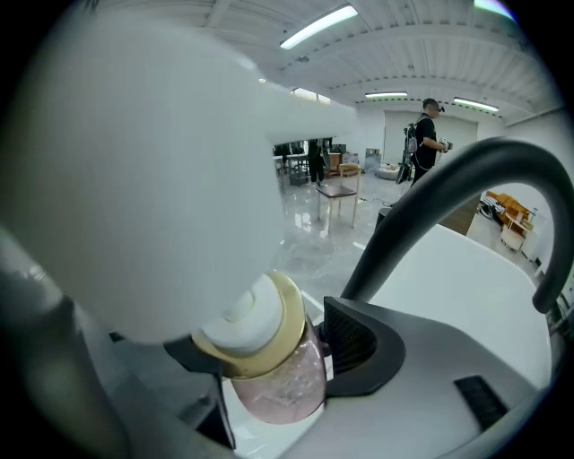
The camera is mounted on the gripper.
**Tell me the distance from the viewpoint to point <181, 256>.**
Approximately 10.0 centimetres.

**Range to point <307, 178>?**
363.5 centimetres, roughly.

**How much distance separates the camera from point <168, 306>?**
Roughly 9.9 centimetres from the viewpoint.

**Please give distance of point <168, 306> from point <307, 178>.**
Around 391.8 centimetres.

